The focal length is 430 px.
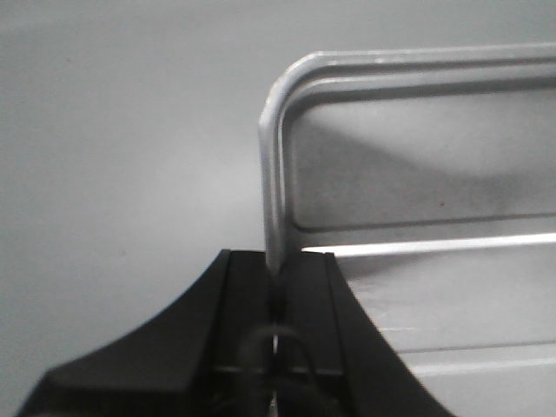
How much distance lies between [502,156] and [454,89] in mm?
31

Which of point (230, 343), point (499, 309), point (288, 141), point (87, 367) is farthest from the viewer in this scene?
point (499, 309)

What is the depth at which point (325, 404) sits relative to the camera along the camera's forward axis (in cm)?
7.3

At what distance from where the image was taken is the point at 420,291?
17.0cm

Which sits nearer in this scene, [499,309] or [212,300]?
[212,300]

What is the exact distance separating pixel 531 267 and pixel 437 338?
4.8 centimetres

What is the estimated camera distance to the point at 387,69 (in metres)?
0.13

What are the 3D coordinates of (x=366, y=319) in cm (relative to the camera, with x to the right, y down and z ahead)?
(2.0, 2.7, 8.8)

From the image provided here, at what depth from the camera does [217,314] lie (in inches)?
3.43

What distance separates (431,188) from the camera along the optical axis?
155 millimetres

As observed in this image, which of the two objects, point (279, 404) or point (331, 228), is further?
point (331, 228)

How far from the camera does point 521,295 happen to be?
0.576 feet

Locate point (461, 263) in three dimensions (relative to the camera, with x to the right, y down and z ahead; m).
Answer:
(0.074, 0.029, 0.166)

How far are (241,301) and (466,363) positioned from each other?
153 mm

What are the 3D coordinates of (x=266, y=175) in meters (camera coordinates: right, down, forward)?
(-0.001, -0.004, 0.120)

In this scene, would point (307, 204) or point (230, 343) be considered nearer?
point (230, 343)

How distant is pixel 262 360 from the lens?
86 millimetres

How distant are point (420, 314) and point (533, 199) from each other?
6.2cm

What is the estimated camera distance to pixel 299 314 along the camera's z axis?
8.9cm

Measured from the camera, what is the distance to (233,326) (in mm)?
88

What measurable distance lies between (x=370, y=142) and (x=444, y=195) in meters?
0.04

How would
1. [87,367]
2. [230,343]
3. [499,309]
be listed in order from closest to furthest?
[87,367] → [230,343] → [499,309]

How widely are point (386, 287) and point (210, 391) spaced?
112mm
